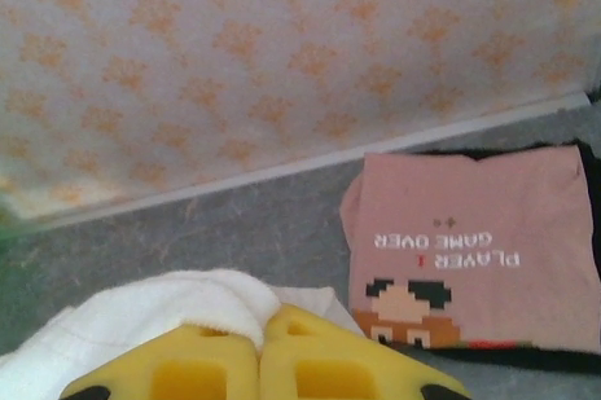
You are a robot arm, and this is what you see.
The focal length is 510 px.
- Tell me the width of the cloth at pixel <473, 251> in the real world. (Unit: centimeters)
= 22.1
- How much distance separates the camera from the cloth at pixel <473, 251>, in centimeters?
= 49.7
